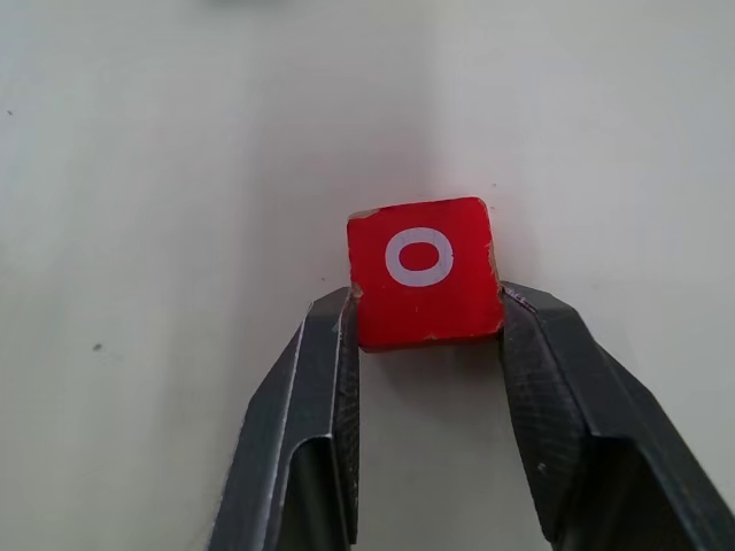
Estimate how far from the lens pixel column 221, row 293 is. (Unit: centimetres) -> Approximately 11.4 centimetres
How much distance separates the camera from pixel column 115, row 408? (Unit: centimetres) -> Approximately 10.8 centimetres
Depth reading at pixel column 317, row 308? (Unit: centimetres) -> Approximately 8.7 centimetres
